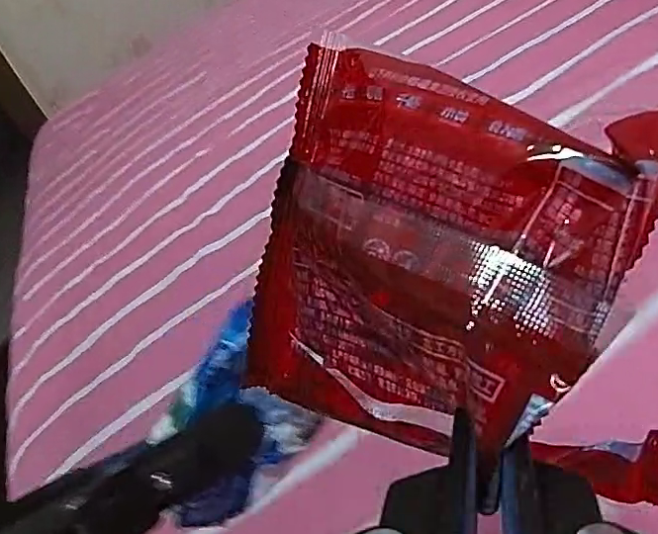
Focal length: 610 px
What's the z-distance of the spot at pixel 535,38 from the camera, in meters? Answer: 0.564 meters.
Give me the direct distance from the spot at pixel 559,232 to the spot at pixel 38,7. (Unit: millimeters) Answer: 1716 millimeters.
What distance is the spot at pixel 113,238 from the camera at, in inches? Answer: 26.5 inches.
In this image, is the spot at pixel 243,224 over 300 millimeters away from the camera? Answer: Yes.
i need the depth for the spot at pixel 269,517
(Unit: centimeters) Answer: 33.1 centimeters.
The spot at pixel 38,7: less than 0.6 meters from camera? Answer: No.
